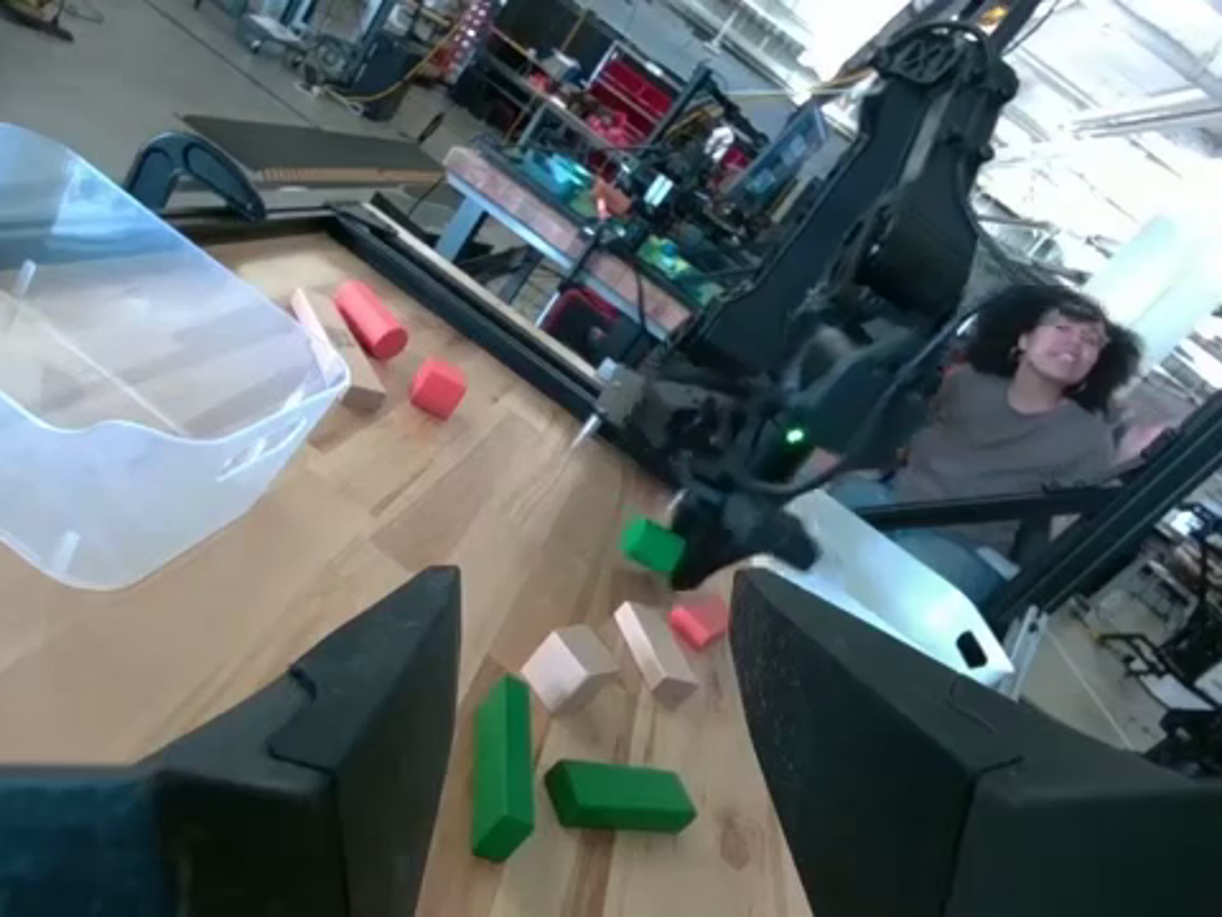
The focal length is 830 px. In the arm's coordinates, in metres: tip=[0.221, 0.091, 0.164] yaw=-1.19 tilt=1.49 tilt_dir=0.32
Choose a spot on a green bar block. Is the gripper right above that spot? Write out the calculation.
Green bar block: pixel (617, 798)
Spot straight below the gripper: below the image
Offset right in the image ≈ 0.143 m
Offset up in the image ≈ 0.172 m
Image right, in the arm's axes = (cos(yaw), sin(yaw)) = (cos(-1.19), sin(-1.19)) = (0.372, -0.928)
Image up, in the arm's axes = (-sin(yaw), cos(yaw)) = (0.928, 0.372)
Move = offset right × image right + offset up × image up = 0.143 × (0.372, -0.928) + 0.172 × (0.928, 0.372) = (0.213, -0.069) m
Target = tip + move = (0.221, 0.091) + (0.213, -0.069) = (0.434, 0.022) m
Distance to move = √(0.213² + (-0.069)²) = 0.224 m
Lined up (within 0.02 m)? 0.224 ≥ 0.02, so no
